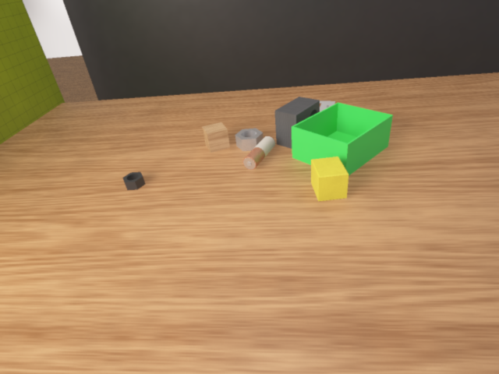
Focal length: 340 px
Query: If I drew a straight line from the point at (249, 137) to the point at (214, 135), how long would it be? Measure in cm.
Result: 5.4 centimeters
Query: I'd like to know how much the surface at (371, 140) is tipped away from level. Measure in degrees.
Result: 90 deg
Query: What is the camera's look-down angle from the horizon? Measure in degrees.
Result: 34 deg
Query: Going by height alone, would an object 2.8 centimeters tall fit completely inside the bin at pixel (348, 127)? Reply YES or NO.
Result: YES
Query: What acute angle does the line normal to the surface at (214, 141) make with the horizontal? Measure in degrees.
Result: 0 deg
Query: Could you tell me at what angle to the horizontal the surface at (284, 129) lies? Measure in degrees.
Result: 90 deg
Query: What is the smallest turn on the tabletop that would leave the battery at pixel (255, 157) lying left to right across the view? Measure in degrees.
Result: 63 deg
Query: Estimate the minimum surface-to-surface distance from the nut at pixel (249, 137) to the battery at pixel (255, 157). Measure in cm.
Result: 0.5 centimeters
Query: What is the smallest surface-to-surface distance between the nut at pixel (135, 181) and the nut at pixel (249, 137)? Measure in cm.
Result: 15.6 centimeters
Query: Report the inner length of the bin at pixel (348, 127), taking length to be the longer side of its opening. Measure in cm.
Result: 10.6 centimeters
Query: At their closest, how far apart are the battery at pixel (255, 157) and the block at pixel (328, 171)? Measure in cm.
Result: 8.2 centimeters
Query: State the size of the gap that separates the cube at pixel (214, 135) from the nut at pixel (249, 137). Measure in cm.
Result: 1.1 centimeters
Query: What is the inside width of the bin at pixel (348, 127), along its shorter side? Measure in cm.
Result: 8.7 centimeters
